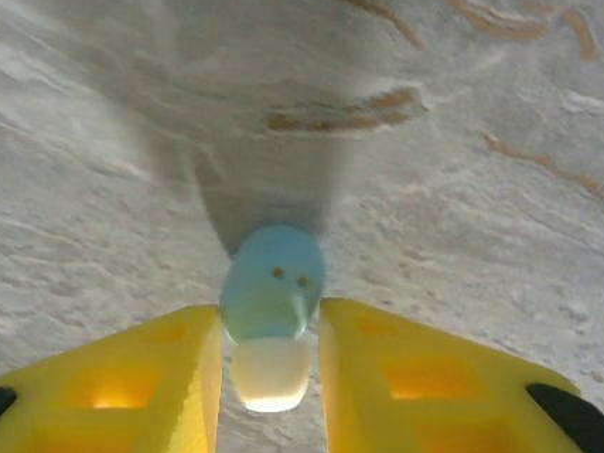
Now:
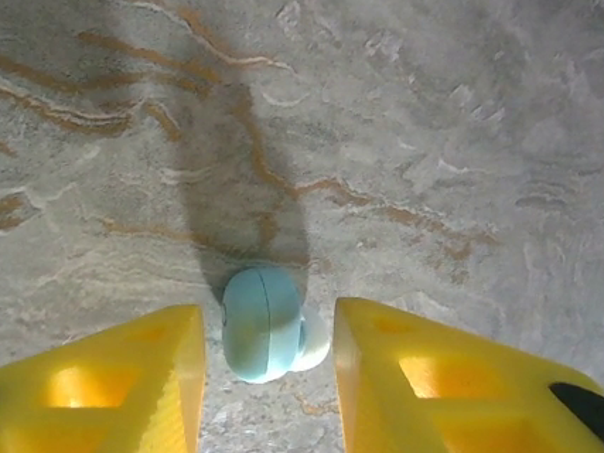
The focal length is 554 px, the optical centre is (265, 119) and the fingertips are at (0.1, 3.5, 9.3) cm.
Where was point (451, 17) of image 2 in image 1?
out of view
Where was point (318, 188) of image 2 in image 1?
out of view
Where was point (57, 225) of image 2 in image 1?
[440, 131]
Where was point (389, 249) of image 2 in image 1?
out of view
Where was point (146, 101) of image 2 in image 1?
[568, 7]
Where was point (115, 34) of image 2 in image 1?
out of view
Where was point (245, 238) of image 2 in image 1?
out of view
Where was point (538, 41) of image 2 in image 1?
out of view
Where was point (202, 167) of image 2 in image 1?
out of view
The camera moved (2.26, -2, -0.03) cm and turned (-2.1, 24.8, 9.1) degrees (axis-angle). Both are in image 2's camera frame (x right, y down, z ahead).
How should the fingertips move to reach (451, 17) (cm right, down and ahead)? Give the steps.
In image 1: out of view, so can't triangulate
Estimated depth ≈ 10.4 cm
Right of the camera = (x - centre x) × depth / focal length = (451 - 265) × 10.4 / 554 = 3.5 cm
Down from the camera = (y - centre y) × depth / focal length = (17 - 119) × 10.4 / 554 = -1.9 cm
Offset = (right, down, depth) - fingertips = (3.5, -1.9, 10.4) - (0.1, 3.5, 9.3) = (3.4, -5.4, 1.1) cm
Between the fingers? no
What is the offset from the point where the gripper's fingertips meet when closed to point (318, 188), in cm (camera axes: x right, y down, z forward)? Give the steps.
In image 1: out of view, so can't triangulate
Estimated depth ≈ 10.7 cm
Right of the camera = (x - centre x) × depth / focal length = (318 - 265) × 10.7 / 554 = 1.0 cm
Down from the camera = (y - centre y) × depth / focal length = (188 - 119) × 10.7 / 554 = 1.3 cm
Offset = (right, down, depth) - fingertips = (1.0, 1.3, 10.7) - (0.1, 3.5, 9.3) = (0.9, -2.2, 1.4) cm
Between the fingers? no
